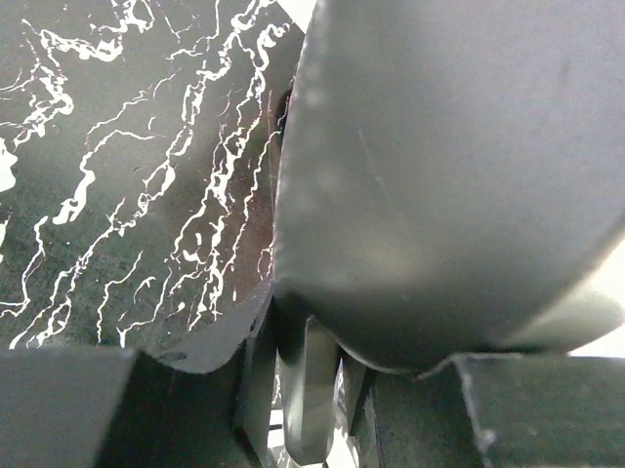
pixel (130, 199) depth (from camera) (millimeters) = 334
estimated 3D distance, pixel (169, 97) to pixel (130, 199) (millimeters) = 118
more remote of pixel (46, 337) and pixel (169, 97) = pixel (169, 97)
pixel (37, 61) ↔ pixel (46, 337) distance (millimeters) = 217
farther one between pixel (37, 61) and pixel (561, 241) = pixel (37, 61)
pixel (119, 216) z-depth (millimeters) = 325
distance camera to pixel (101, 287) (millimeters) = 304
